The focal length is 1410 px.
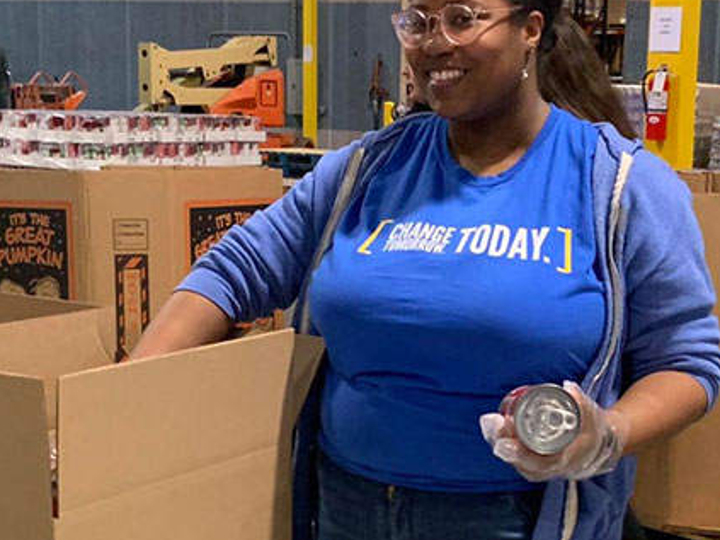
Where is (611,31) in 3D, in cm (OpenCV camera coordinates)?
(253, -239, 1445)

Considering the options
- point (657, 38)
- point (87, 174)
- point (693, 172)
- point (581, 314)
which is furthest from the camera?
point (657, 38)

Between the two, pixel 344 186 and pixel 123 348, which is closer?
pixel 344 186

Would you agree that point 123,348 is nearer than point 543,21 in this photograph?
No

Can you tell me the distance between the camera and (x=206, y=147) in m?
4.97

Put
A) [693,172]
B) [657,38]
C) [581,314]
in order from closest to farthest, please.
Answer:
1. [581,314]
2. [693,172]
3. [657,38]

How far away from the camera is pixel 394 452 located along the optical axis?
1.82 metres

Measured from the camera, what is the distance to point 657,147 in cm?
668

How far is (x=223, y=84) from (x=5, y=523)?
10.1 meters

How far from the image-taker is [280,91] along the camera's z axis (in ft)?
36.8

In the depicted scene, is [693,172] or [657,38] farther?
[657,38]

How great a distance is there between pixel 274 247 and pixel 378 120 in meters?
11.5

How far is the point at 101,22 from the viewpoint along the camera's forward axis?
1526 centimetres

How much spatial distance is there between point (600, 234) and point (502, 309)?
0.17 meters

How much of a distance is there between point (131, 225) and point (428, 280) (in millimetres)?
2370

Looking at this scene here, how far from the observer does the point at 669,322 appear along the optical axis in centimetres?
184

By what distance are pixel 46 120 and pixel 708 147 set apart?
19.4ft

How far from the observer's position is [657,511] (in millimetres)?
4488

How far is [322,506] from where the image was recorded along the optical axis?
1949 millimetres

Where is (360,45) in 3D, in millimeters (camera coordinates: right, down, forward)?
(-4, -2161, 13689)

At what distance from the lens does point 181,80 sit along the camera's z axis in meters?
11.4

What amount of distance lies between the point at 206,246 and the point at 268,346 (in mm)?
2491

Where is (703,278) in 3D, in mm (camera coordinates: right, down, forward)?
(449, 12, 1871)
